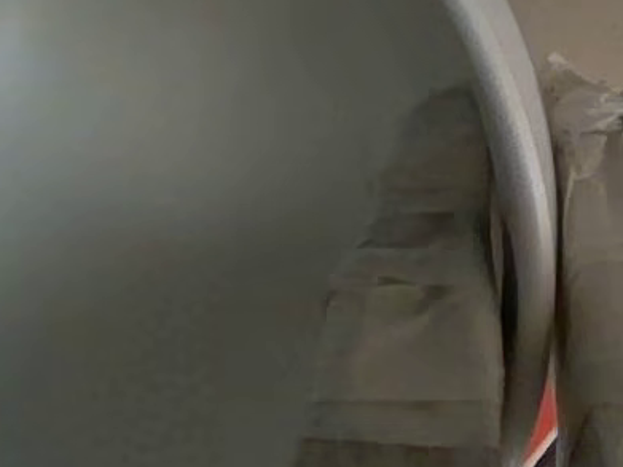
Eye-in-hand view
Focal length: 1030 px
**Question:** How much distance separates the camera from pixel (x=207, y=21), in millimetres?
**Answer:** The camera is 138 mm from pixel (x=207, y=21).

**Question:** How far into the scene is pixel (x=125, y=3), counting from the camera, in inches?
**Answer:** It's roughly 5.5 in from the lens.

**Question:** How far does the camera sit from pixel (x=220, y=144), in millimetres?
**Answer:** Maybe 148 mm.

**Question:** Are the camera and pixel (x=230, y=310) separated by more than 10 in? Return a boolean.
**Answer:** false

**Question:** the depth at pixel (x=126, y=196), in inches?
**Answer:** 6.1 in, roughly.

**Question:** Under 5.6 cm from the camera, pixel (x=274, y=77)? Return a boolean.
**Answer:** false

